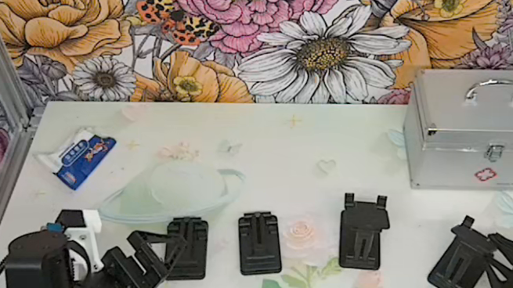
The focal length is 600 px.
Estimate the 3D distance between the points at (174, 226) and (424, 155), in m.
0.46
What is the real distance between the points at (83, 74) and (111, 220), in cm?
33.7
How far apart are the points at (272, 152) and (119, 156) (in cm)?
30.2
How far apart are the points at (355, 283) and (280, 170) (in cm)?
27.2
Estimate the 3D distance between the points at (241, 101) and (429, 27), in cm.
41.5
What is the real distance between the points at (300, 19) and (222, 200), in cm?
36.9
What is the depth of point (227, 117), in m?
1.25
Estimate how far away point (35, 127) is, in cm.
122.5
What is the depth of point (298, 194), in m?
1.11
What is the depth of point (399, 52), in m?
1.18
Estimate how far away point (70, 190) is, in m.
1.09
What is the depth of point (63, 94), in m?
1.26
